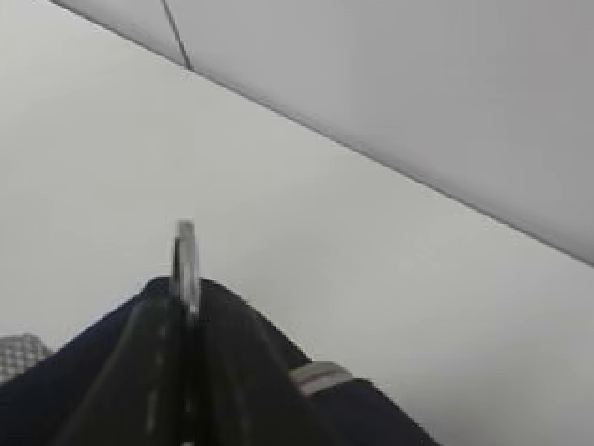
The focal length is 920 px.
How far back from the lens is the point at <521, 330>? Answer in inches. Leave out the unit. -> 14.3
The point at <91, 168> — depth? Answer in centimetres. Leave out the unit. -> 48.0
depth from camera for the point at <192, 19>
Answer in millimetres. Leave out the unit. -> 471
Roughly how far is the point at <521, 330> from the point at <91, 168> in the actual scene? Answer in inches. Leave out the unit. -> 9.3
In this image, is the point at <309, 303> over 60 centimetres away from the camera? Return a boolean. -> False
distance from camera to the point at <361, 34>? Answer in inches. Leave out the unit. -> 14.6
